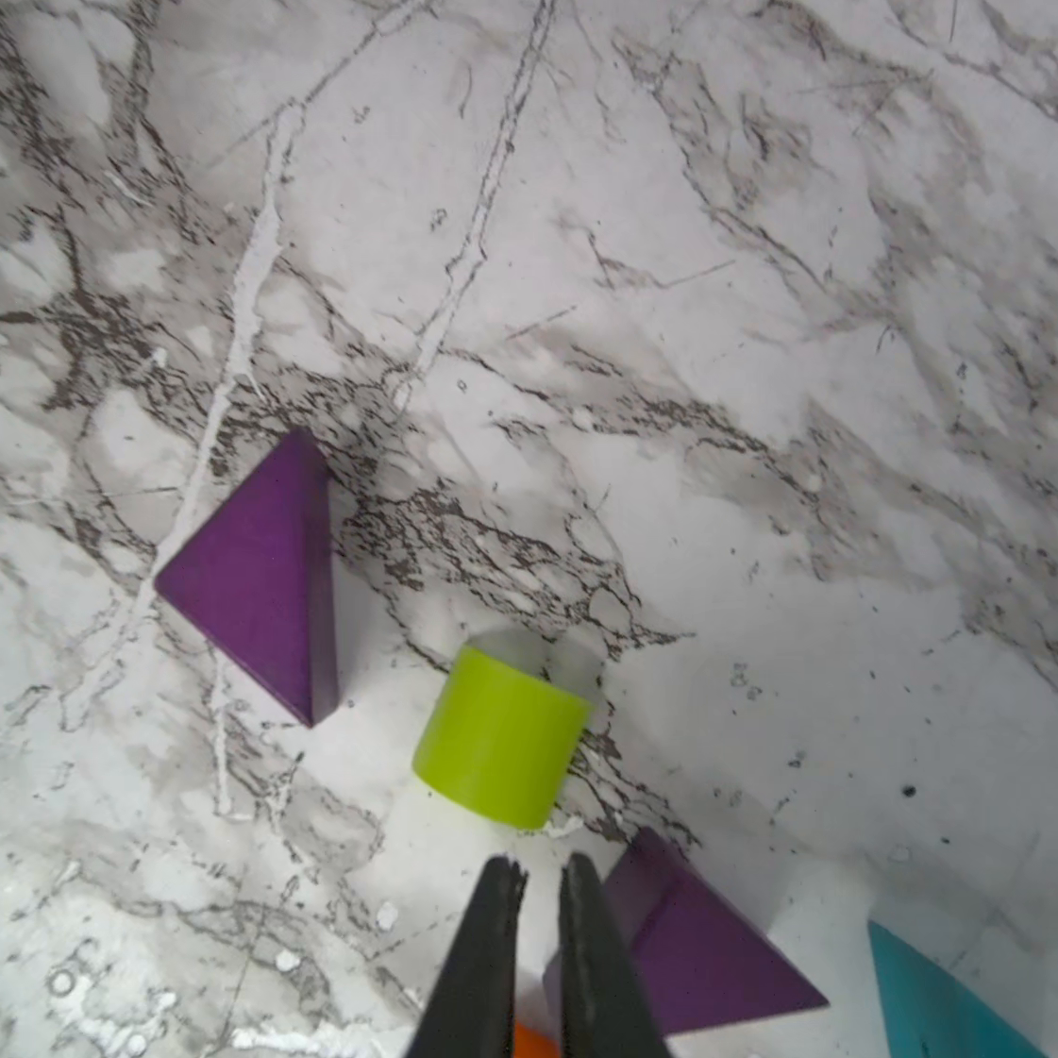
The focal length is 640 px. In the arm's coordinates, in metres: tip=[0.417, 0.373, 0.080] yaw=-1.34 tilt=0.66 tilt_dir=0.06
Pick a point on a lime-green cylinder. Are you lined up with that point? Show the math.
Lime-green cylinder: pixel (499, 737)
Spot straight below the gripper: (520, 833)
Offset right in the image ≈ -0.005 m
Offset up in the image ≈ 0.020 m
Image right, in the arm's axes = (cos(yaw), sin(yaw)) = (cos(-1.34), sin(-1.34)) = (0.229, -0.973)
Image up, in the arm's axes = (-sin(yaw), cos(yaw)) = (0.973, 0.229)
Move = offset right × image right + offset up × image up = -0.005 × (0.229, -0.973) + 0.020 × (0.973, 0.229) = (0.018, 0.009) m
New position = tip + move = (0.417, 0.373) + (0.018, 0.009) = (0.435, 0.382) m
Distance to move = √(0.018² + 0.009²) = 0.02012 m
Lined up (within 0.02 m)? 0.02012 ≥ 0.02, so no
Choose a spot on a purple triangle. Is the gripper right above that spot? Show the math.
Purple triangle: pixel (704, 950)
Spot straight below the gripper: (520, 833)
Offset right in the image ≈ 0.038 m
Offset up in the image ≈ -0.019 m
Image right, in the arm's axes = (cos(yaw), sin(yaw)) = (cos(-1.34), sin(-1.34)) = (0.229, -0.973)
Image up, in the arm's axes = (-sin(yaw), cos(yaw)) = (0.973, 0.229)
Move = offset right × image right + offset up × image up = 0.038 × (0.229, -0.973) + (-0.019) × (0.973, 0.229) = (-0.010, -0.041) m
New position = tip + move = (0.417, 0.373) + (-0.010, -0.041) = (0.407, 0.332) m
Distance to move = √((-0.010)² + (-0.041)²) = 0.042 m
Lined up (within 0.02 m)? 0.042 ≥ 0.02, so no
